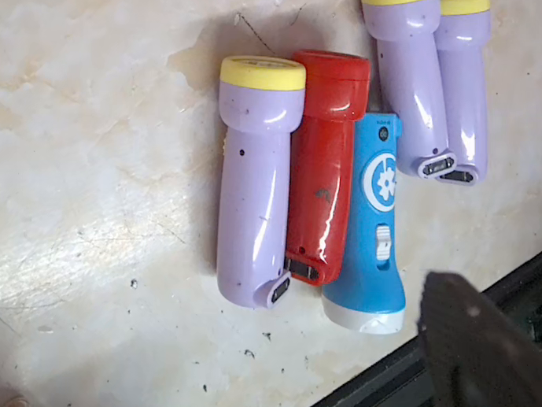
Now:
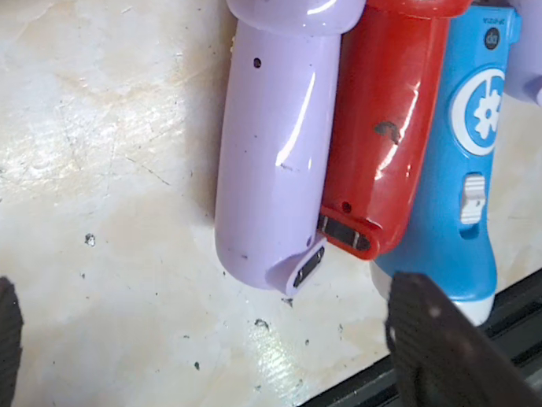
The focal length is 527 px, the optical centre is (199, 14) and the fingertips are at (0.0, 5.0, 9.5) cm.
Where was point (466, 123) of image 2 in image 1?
[373, 189]
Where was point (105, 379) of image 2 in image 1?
[141, 397]
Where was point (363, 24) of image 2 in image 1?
[303, 127]
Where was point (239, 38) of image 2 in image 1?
[229, 139]
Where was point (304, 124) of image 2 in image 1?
[274, 190]
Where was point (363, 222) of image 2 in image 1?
[313, 259]
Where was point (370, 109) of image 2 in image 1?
[312, 181]
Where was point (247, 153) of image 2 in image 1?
[237, 211]
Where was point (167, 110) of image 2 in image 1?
[183, 189]
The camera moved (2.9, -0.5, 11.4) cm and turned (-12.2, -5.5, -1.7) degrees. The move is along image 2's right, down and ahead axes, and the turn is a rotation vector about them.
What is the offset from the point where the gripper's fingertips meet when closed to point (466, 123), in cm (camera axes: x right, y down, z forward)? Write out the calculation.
Match in image 1: (373, 189)
Lens distortion: small
With the camera's turn undone = (373, 189) rotated by (12.2, 5.5, 1.7) degrees = (418, 81)
Disparity in x = 418 − 466 = -48 px
Pixels from centre = 418 − 199 = 219 px
Depth = (focal length × move right − pixels from centre × move ahead) ÷ disparity = (527 × 2.9 − 219 × 11.4) ÷ (-48) = (1528.3 − 2496.6) ÷ (-48) = -968.3 ÷ (-48) = 20.2 cm
Right of the camera ≈ 10.2 cm
Down from the camera ≈ 3.9 cm
From the fingertips = (right, down, depth) − fingertips = (10.2, 3.9, 20.2) − (0.0, 5.0, 9.5) = (10.2, -1.1, 10.7) cm
Between the fingers? no
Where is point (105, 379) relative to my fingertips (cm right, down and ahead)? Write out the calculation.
Match in image 1: (141, 397)
Lens distortion: small
With the camera's turn undone = (141, 397) rotated by (12.2, 5.5, 1.7) degrees = (187, 244)
Disparity in y = 244 − 379 = -135 px
Pixels from centre = 244 − 14 = 230 px
Depth = (focal length × move down − pixels from centre × move ahead) ÷ disparity = (527 × (-0.5) − 230 × 11.4) ÷ (-135) = (-263.5 − 2622) ÷ (-135) = -2885.5 ÷ (-135) = 21.4 cm
Right of the camera ≈ -3.9 cm
Down from the camera ≈ 14.0 cm
From the fingertips = (right, down, depth) − fingertips = (-3.9, 14.0, 21.4) − (0.0, 5.0, 9.5) = (-3.9, 9.0, 11.9) cm
Between the fingers? no
